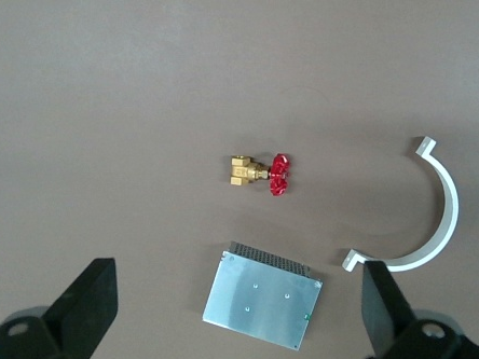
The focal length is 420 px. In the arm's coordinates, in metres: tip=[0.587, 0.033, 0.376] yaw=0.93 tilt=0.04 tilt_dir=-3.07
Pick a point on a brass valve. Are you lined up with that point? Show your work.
Brass valve: at (259, 173)
Spot straight below the gripper: (266, 156)
Gap right in the picture ≈ -0.008 m
Gap up in the picture ≈ -0.017 m
Picture right, in the arm's axes = (cos(yaw), sin(yaw)) = (cos(0.93), sin(0.93)) = (0.598, 0.802)
Picture up, in the arm's axes = (-sin(yaw), cos(yaw)) = (-0.802, 0.598)
Move = gap right * picture right + gap up * picture up = -0.008 * (0.598, 0.802) + (-0.017) * (-0.802, 0.598) = (0.009, -0.017) m
Target = tip + move = (0.587, 0.033) + (0.009, -0.017) = (0.596, 0.016) m
Length of the move = sqrt(0.009^2 + (-0.017)^2) = 0.019 m
Lined up (within 0.02 m)? 0.019 < 0.02, so yes
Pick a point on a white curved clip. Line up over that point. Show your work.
White curved clip: at (451, 205)
Spot straight below the gripper: (266, 156)
Gap right in the picture ≈ 0.232 m
Gap up in the picture ≈ -0.063 m
Picture right, in the arm's axes = (cos(yaw), sin(yaw)) = (cos(0.93), sin(0.93)) = (0.598, 0.802)
Picture up, in the arm's axes = (-sin(yaw), cos(yaw)) = (-0.802, 0.598)
Move = gap right * picture right + gap up * picture up = 0.232 * (0.598, 0.802) + (-0.063) * (-0.802, 0.598) = (0.189, 0.148) m
Target = tip + move = (0.587, 0.033) + (0.189, 0.148) = (0.776, 0.181) m
Length of the move = sqrt(0.189^2 + 0.148^2) = 0.240 m
Lined up already (within 0.02 m)? 0.240 >= 0.02, so no
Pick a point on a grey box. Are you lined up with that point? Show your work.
Grey box: at (262, 297)
Spot straight below the gripper: (266, 156)
Gap right in the picture ≈ -0.007 m
Gap up in the picture ≈ -0.174 m
Picture right, in the arm's axes = (cos(yaw), sin(yaw)) = (cos(0.93), sin(0.93)) = (0.598, 0.802)
Picture up, in the arm's axes = (-sin(yaw), cos(yaw)) = (-0.802, 0.598)
Move = gap right * picture right + gap up * picture up = -0.007 * (0.598, 0.802) + (-0.174) * (-0.802, 0.598) = (0.135, -0.110) m
Target = tip + move = (0.587, 0.033) + (0.135, -0.110) = (0.722, -0.077) m
Length of the move = sqrt(0.135^2 + (-0.110)^2) = 0.174 m
Lined up (within 0.02 m)? 0.174 >= 0.02, so no
